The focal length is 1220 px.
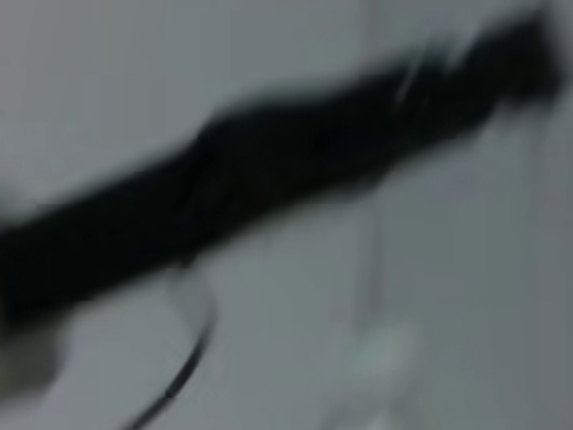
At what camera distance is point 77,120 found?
2.720 feet

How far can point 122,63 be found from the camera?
83.8 centimetres

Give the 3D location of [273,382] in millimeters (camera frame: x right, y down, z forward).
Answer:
(-10, 125, 916)

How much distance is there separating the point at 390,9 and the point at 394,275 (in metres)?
0.19

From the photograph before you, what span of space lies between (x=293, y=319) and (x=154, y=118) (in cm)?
18.8

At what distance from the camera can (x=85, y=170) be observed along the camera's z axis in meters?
0.84

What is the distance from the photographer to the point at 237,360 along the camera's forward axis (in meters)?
0.90

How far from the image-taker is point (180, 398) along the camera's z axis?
88.7 centimetres

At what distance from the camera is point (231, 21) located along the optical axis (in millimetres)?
870

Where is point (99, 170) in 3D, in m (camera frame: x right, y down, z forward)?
(-0.128, -0.031, 0.839)

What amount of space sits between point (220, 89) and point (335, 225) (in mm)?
137

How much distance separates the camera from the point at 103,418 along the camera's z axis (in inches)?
33.85

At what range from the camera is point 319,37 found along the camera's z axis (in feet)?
2.96

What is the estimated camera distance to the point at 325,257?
0.92 m

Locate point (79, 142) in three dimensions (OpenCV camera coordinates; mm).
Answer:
(-140, -50, 831)
